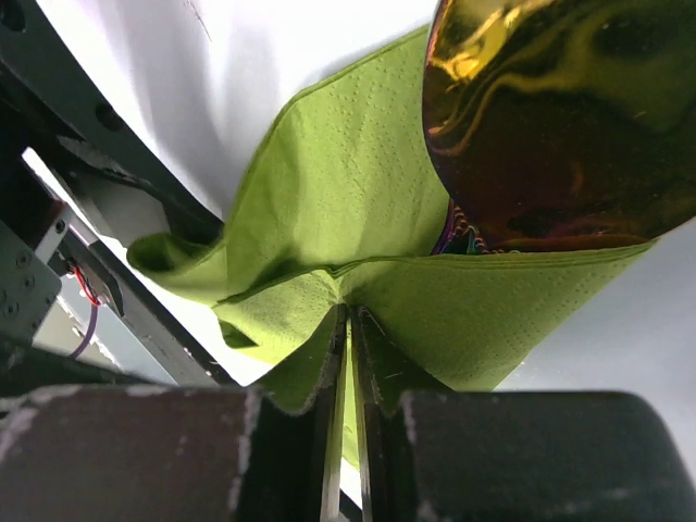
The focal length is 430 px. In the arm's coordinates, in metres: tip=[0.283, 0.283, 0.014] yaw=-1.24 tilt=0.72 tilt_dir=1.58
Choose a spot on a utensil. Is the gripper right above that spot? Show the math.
Utensil: pixel (544, 120)
Going straight down, the gripper lands at: (349, 311)
Offset right in the picture: about 0.049 m
Offset up in the picture: about 0.082 m
Picture right, in the arm's axes = (cos(yaw), sin(yaw)) = (cos(-1.24), sin(-1.24)) = (0.325, -0.946)
Picture up, in the arm's axes = (-sin(yaw), cos(yaw)) = (0.946, 0.325)
Move = offset right * picture right + offset up * picture up = 0.049 * (0.325, -0.946) + 0.082 * (0.946, 0.325) = (0.093, -0.020) m
Goal = tip + move = (0.283, 0.283) + (0.093, -0.020) = (0.376, 0.263) m
Length of the move = sqrt(0.093^2 + (-0.020)^2) = 0.095 m
Lined up (within 0.02 m)? 0.095 >= 0.02, so no
